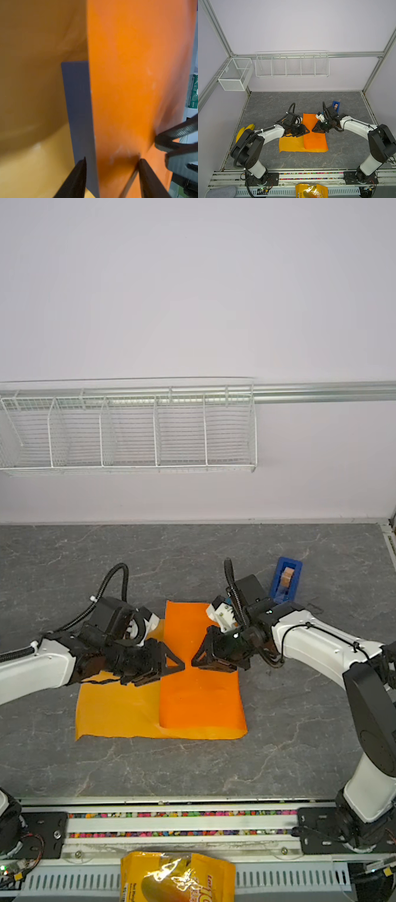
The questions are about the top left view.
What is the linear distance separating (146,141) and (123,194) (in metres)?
0.04

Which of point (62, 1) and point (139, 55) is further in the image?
point (62, 1)

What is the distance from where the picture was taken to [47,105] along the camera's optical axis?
0.12m

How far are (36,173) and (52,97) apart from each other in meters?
0.07

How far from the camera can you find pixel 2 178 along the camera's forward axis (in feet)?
0.34

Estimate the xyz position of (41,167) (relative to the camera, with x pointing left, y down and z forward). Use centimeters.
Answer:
(5.4, 6.2, 12.2)

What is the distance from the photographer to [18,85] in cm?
9.8

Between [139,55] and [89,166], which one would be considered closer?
[139,55]

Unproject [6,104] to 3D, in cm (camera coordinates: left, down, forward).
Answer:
(6.8, 0.4, 9.6)

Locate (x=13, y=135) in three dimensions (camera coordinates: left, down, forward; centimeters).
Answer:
(6.7, 2.7, 10.3)

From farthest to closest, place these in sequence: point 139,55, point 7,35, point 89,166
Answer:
point 89,166 → point 7,35 → point 139,55

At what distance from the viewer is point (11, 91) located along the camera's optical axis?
96mm

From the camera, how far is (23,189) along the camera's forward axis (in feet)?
0.38

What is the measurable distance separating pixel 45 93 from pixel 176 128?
0.12 m

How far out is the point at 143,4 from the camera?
54 millimetres

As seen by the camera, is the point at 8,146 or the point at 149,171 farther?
the point at 8,146

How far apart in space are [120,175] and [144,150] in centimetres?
3.0

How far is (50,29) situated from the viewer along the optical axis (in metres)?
0.10

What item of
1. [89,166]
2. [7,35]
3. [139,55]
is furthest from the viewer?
[89,166]

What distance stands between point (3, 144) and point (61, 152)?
5.0 cm

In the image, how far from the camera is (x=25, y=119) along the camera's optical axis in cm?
10.6

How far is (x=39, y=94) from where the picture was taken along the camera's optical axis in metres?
0.11

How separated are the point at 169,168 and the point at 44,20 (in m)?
0.15
